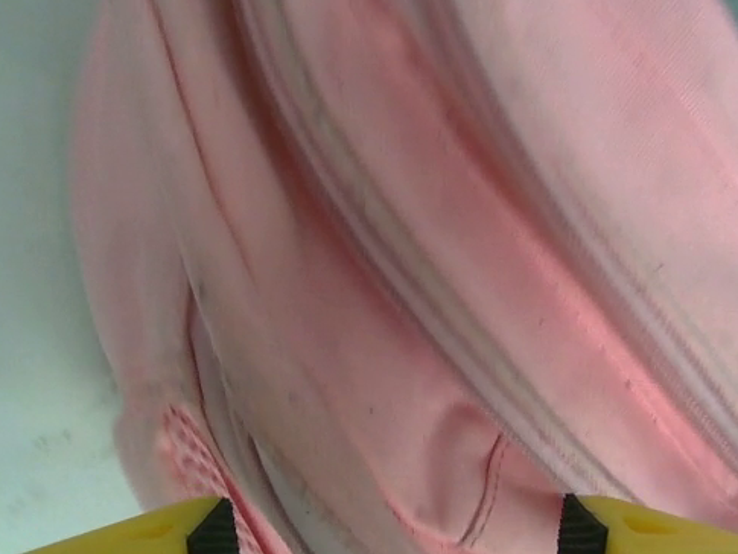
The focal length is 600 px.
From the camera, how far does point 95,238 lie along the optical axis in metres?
0.139

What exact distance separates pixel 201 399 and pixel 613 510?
0.085 meters

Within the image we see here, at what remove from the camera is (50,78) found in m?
0.148

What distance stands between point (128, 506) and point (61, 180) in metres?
0.085

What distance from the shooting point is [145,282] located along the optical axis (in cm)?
13.4

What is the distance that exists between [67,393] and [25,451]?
1.6 centimetres

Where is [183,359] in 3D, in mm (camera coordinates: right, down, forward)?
(-40, 18, 130)

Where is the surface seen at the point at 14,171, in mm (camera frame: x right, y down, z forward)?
(-84, -25, 144)

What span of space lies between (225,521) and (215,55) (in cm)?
8.0

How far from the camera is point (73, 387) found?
0.150 metres

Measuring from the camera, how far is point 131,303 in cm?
13.6

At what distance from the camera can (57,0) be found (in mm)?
149

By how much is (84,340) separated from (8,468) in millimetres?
34

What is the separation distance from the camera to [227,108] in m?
0.112

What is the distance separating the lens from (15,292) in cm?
14.4

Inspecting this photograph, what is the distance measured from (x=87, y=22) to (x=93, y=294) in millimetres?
68

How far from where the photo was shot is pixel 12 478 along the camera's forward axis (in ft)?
0.470

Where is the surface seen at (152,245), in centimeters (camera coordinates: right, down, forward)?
(-4.7, -0.7, 13.2)
